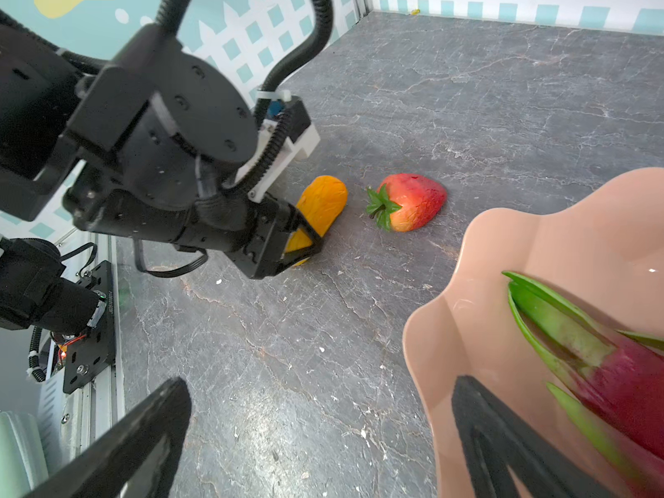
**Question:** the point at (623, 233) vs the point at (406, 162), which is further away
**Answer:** The point at (406, 162).

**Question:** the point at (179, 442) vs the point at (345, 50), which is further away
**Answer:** The point at (345, 50).

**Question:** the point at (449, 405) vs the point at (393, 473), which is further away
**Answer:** The point at (393, 473).

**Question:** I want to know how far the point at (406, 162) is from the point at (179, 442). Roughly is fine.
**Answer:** About 34 cm.

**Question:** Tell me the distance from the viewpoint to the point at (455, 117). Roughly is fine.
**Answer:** About 36 cm.

